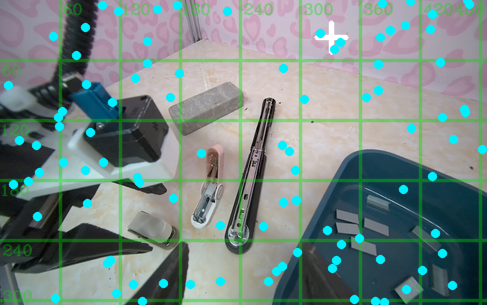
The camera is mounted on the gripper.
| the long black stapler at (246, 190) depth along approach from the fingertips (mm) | 131 |
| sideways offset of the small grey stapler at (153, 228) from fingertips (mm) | 106 left |
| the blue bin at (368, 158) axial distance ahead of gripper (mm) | 132 |
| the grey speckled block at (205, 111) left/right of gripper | left |
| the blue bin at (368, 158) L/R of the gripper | right |
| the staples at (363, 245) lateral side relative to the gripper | right |
